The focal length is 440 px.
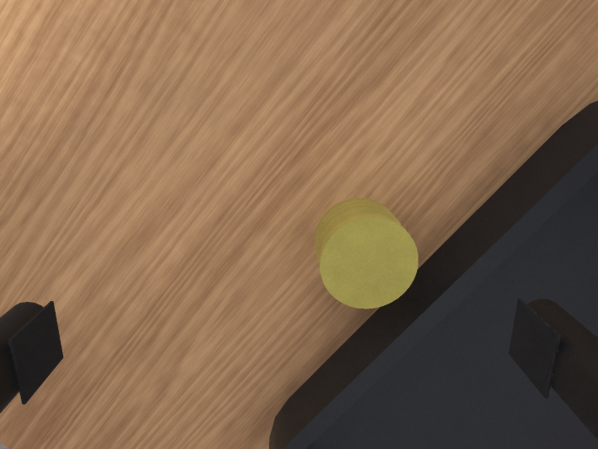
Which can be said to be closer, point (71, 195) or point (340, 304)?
point (71, 195)

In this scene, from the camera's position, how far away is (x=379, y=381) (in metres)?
0.201

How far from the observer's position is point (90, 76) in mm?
158

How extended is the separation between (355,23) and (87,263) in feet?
0.455

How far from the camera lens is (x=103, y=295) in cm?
18.5

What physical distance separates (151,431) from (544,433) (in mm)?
188

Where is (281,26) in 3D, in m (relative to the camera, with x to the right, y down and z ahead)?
(-0.006, -0.069, 0.156)

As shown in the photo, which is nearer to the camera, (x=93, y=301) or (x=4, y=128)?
(x=4, y=128)

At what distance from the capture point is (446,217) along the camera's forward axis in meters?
0.181

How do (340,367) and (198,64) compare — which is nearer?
(198,64)

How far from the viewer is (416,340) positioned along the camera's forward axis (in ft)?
0.554

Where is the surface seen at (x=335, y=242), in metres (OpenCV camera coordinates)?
(0.013, 0.006, 0.155)

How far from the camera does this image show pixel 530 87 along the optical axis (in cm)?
16.6

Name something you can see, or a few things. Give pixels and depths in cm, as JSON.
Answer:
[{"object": "cylinder", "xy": [365, 254], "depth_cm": 15.6}]

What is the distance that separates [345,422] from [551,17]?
0.187 m

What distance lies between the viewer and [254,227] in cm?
17.9

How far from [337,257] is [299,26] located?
82 millimetres

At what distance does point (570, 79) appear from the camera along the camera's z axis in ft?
0.544
